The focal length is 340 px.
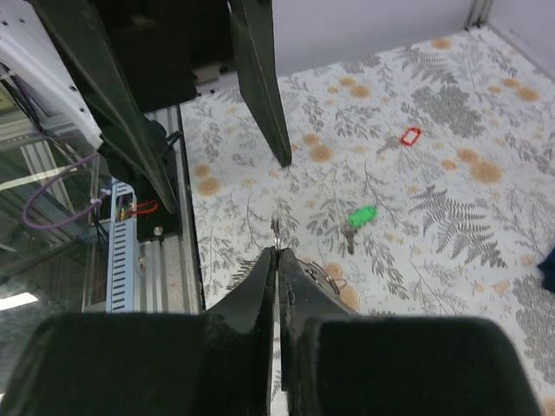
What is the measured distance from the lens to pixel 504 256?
1.494 feet

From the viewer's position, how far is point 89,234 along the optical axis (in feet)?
1.816

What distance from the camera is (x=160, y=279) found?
1.615 feet

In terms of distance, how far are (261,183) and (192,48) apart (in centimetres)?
38.3

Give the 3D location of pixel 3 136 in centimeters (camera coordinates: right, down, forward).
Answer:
(-59.5, -16.2, 72.0)

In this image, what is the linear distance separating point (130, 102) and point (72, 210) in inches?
21.27

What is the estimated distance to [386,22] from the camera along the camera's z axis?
75.6 cm

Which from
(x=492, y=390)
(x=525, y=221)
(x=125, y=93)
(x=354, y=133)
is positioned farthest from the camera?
(x=354, y=133)

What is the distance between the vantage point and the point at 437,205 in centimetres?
51.1

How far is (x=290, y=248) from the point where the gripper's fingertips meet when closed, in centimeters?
35.0

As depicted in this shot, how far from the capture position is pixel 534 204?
19.45 inches

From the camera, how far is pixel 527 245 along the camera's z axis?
460 mm

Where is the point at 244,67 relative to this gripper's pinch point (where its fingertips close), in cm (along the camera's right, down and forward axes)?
(-1.8, -9.4, 2.6)

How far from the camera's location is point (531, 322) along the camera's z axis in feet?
1.333

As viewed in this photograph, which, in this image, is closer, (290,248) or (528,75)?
(290,248)

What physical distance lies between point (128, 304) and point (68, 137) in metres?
0.457

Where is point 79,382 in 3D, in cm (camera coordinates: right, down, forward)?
(-1.8, 1.5, 3.0)

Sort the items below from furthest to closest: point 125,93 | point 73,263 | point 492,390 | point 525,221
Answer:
1. point 73,263
2. point 525,221
3. point 125,93
4. point 492,390

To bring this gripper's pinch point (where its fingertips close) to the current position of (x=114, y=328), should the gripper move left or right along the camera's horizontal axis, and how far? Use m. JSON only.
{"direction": "left", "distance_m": 0.016}

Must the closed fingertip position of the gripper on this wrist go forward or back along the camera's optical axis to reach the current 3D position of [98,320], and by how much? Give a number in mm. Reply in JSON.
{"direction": "back", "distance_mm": 115}

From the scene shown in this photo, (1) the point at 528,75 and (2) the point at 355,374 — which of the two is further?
(1) the point at 528,75

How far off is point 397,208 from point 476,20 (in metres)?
0.597

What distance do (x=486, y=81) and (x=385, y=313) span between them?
0.514 metres

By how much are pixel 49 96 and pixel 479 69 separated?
74.7cm

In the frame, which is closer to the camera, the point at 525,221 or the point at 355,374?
the point at 355,374

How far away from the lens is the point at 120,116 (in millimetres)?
145

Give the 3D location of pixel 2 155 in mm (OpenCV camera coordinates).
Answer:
(-583, -118, 703)
